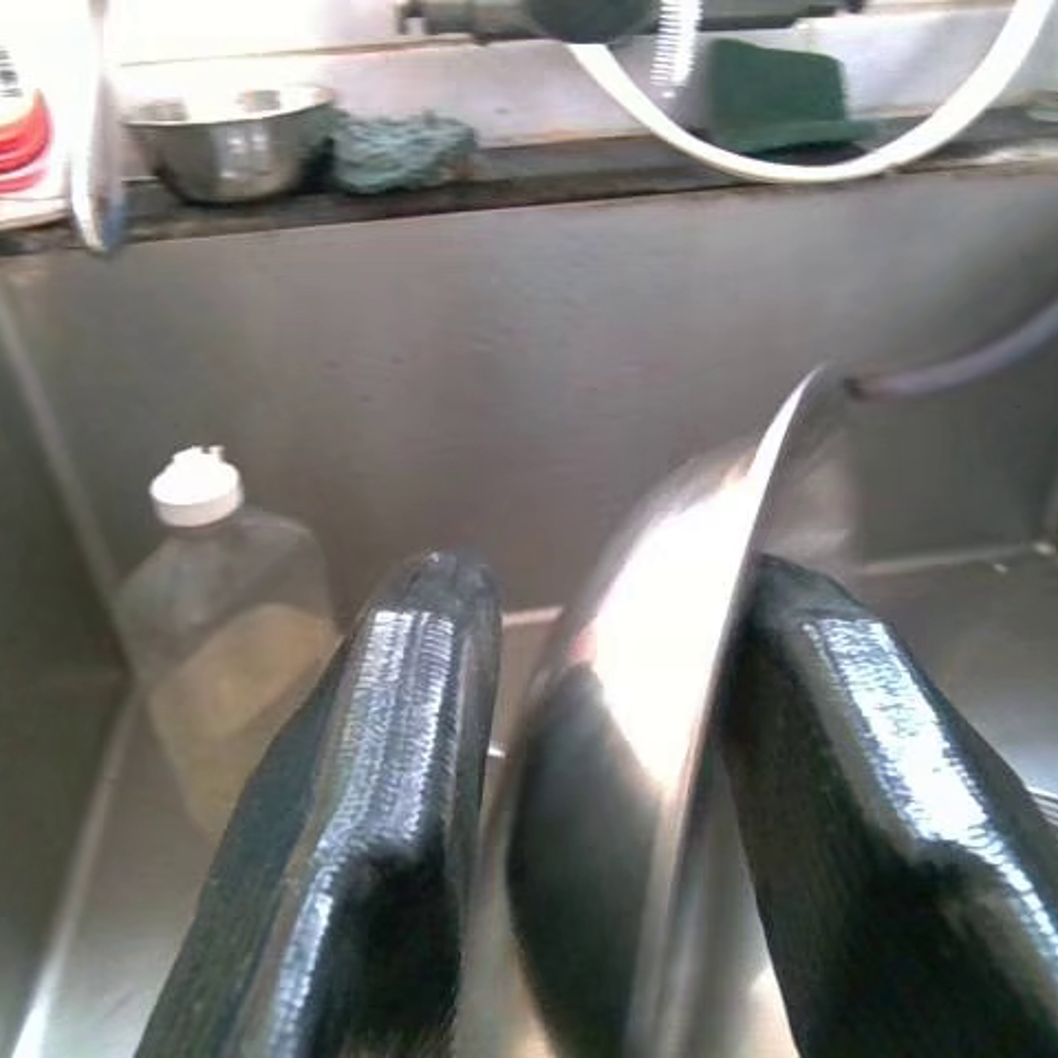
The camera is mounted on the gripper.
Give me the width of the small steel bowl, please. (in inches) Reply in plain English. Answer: I'd put it at 2.9 in.
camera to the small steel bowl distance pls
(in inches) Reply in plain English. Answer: 12.7 in.
